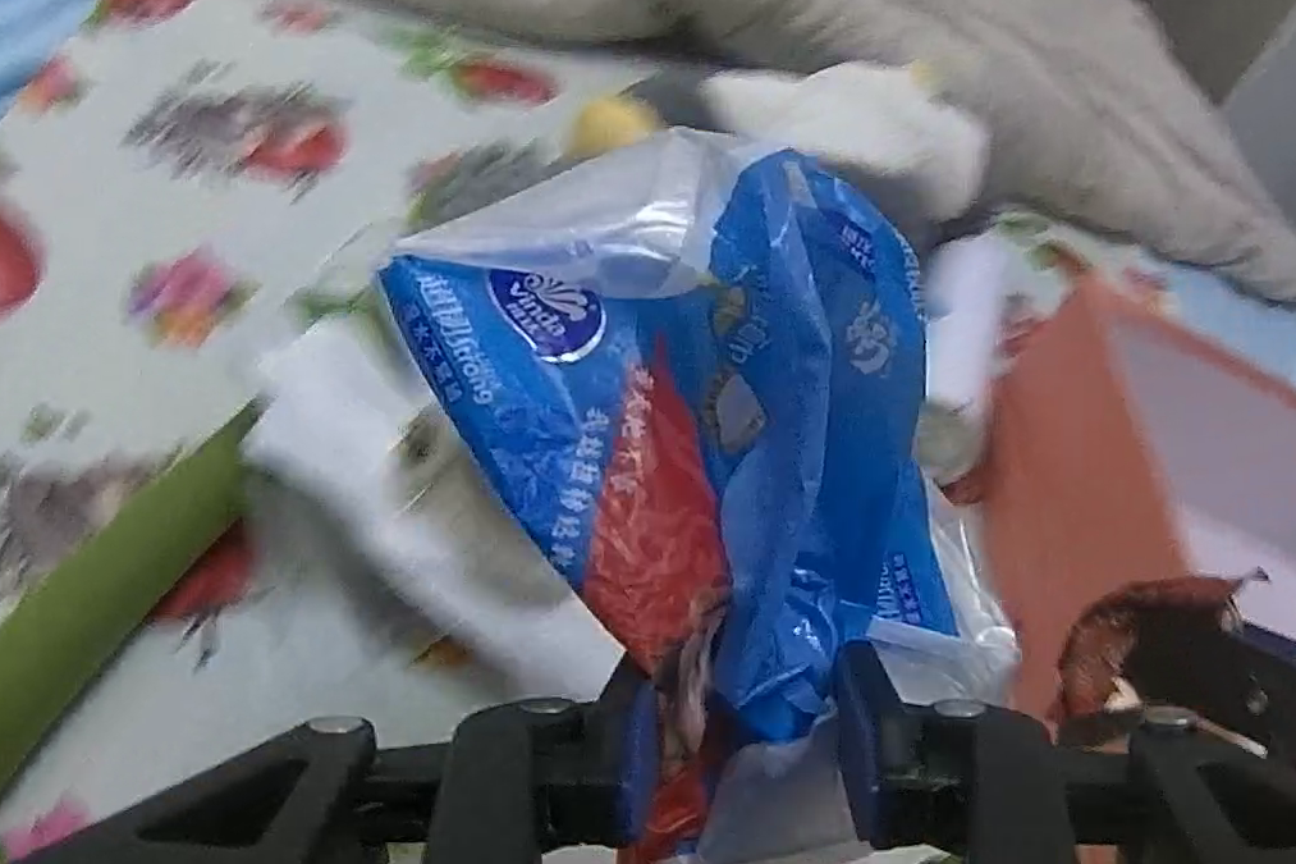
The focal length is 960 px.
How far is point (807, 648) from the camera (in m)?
0.140
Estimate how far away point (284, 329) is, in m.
0.383
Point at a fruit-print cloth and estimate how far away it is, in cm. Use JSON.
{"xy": [183, 183], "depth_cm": 40.3}
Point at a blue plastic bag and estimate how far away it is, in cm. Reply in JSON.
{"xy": [674, 351], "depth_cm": 14.3}
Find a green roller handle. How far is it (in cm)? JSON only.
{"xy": [27, 691], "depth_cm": 21.8}
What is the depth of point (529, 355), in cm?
13.6
